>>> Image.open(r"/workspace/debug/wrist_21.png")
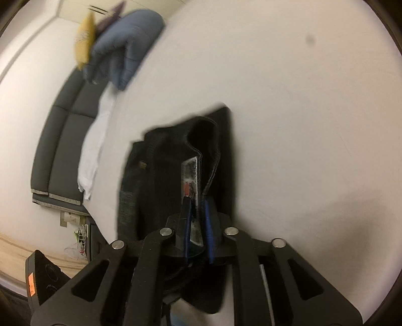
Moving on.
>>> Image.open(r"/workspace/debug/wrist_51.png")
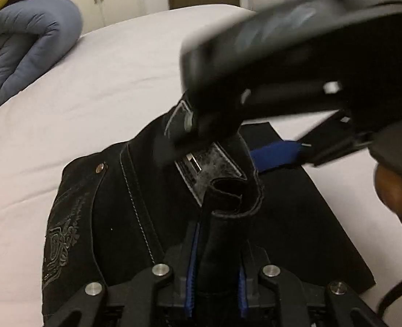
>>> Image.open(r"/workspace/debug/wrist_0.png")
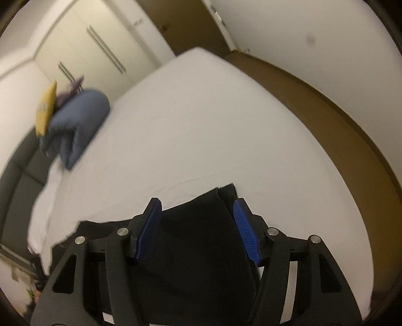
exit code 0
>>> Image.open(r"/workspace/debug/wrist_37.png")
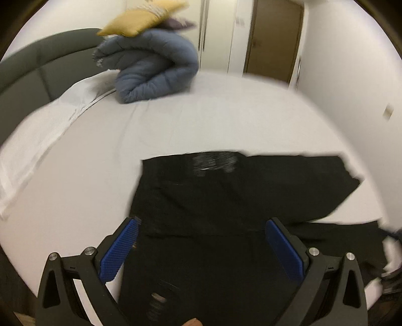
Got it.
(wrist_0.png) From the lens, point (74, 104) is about 21.6in away.
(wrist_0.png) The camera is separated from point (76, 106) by 22.1in.
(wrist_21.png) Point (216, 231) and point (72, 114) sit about 74.4in from each other.
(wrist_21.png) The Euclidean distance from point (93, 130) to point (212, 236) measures 55.7in.
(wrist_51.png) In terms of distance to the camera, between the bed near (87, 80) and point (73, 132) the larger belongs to the bed near (87, 80).
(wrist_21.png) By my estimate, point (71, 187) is 46.6in from the camera.
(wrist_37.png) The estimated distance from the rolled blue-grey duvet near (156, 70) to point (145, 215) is 28.5in.
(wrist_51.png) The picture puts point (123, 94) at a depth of 17.0in.
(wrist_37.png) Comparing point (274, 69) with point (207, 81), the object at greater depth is point (274, 69).
